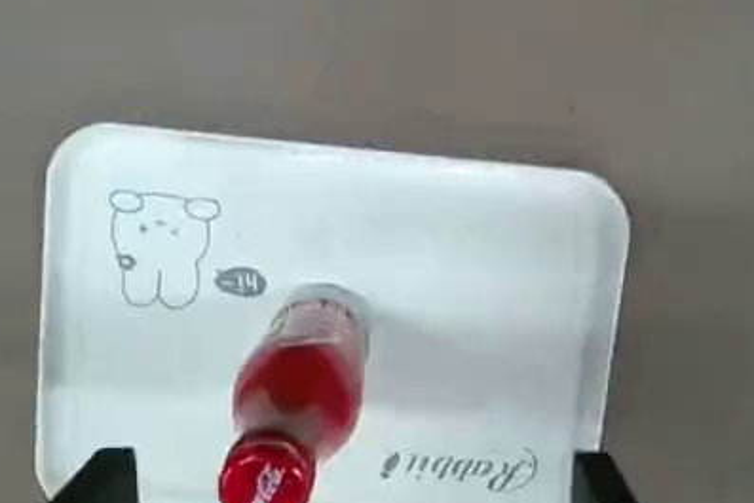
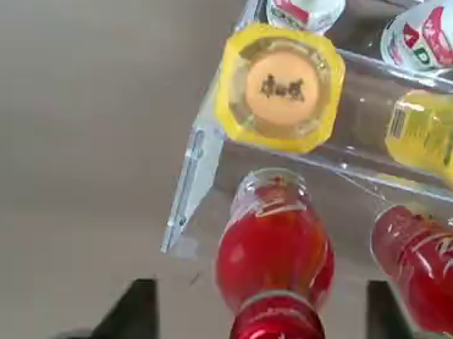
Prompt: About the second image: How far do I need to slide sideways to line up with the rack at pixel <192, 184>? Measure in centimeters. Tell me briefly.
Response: Something like 5.1 centimetres left.

